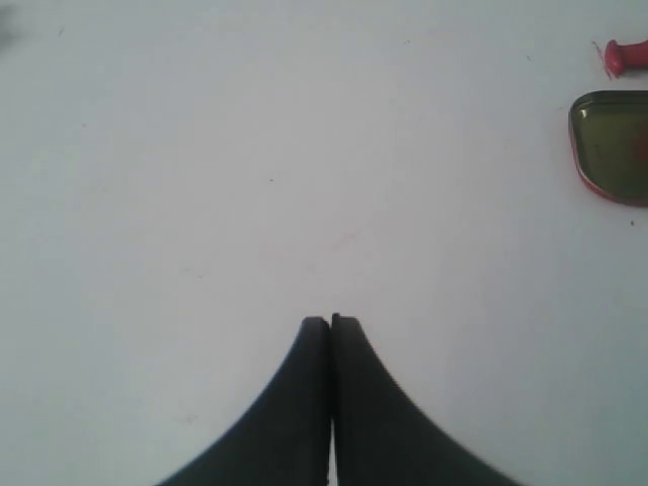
depth of point (528, 89) = 34.9 centimetres
point (126, 82) to point (616, 129) depth separation = 5.1 centimetres
distance from camera to point (535, 357) = 25.9 centimetres
